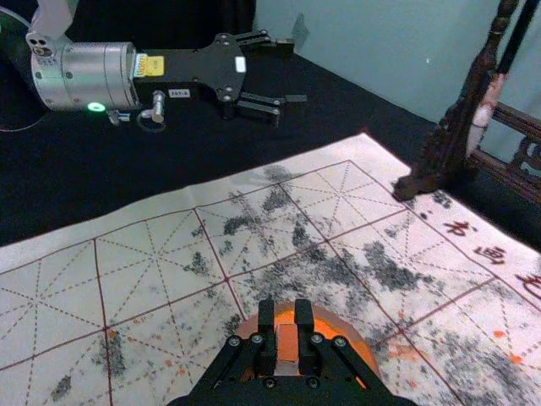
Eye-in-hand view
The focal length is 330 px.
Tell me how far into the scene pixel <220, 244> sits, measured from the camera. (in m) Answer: Approximately 0.309 m.
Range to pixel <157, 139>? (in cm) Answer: Roughly 45.8 cm from the viewpoint.
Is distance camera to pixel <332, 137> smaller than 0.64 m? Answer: yep
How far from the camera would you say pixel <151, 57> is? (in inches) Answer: Around 11.4 in.
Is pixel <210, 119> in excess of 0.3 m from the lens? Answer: yep
